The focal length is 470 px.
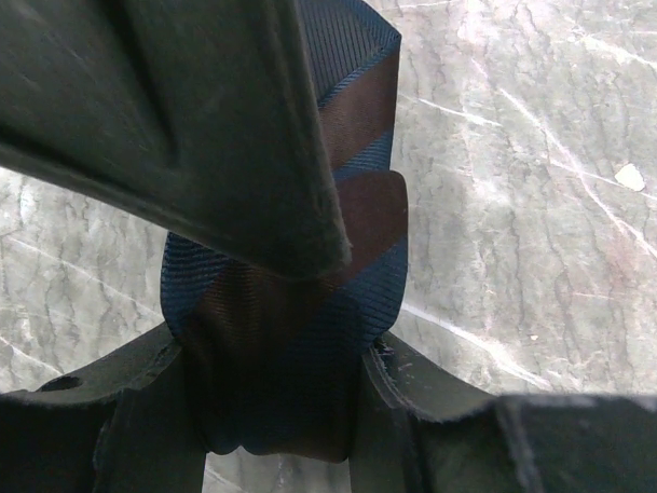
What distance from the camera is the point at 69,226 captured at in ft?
0.555

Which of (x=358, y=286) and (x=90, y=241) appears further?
(x=90, y=241)

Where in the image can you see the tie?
[288,298]

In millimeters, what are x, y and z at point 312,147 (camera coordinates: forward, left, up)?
(71, 3, 15)

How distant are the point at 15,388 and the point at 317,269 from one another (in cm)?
13.7

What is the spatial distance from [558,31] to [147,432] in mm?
201

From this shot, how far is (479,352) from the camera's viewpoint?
15.9 cm

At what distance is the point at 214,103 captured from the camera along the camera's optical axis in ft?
0.209

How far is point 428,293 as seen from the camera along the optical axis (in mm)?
163

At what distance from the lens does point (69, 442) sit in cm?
4.9

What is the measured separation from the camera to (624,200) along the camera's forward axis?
171mm

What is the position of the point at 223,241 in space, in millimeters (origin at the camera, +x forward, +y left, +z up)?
(77, 18, 1)

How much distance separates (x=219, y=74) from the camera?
2.42 inches

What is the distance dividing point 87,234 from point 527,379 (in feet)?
0.535

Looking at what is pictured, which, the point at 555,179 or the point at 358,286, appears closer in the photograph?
the point at 358,286

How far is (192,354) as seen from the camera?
0.092m

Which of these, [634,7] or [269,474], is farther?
[634,7]

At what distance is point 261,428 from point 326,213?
0.198 feet
